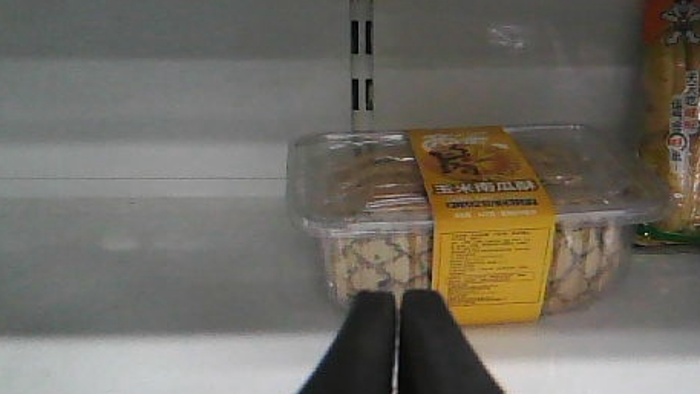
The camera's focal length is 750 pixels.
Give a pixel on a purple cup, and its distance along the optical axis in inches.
Can't see any purple cup

